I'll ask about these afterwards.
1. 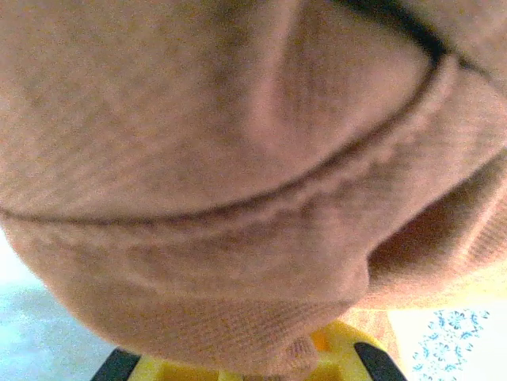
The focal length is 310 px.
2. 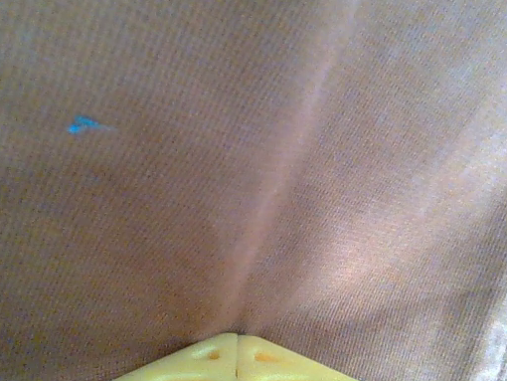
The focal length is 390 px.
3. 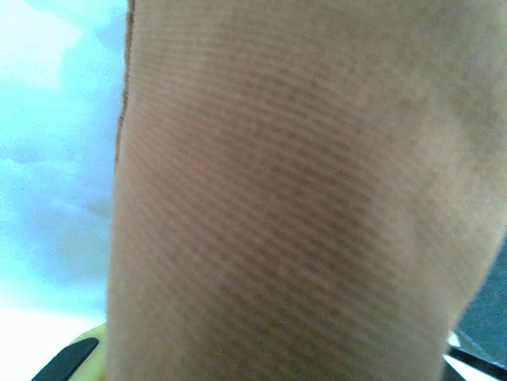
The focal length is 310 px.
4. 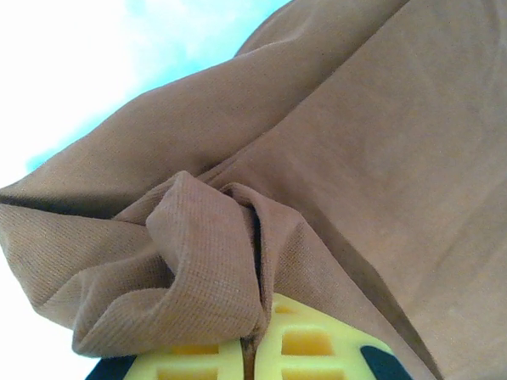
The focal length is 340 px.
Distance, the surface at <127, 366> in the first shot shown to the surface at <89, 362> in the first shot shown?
103 mm
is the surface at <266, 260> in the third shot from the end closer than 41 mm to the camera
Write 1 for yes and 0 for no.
0
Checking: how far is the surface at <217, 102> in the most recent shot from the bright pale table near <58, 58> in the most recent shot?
63 mm
